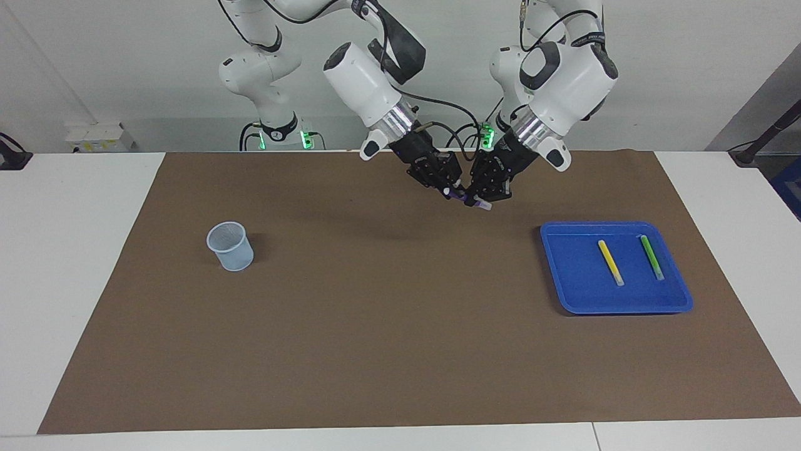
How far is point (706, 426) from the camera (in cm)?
79.5
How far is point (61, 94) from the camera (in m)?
1.707
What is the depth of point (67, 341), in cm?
86.9
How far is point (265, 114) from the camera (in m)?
1.233
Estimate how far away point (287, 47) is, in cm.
110.8
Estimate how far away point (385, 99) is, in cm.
67.2
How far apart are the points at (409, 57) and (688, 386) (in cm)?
91.1
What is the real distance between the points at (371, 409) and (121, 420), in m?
0.507
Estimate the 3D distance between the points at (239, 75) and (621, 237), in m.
1.147
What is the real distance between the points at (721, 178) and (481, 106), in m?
1.007
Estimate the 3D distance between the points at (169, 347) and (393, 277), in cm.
53.5
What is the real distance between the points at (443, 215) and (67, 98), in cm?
182.5
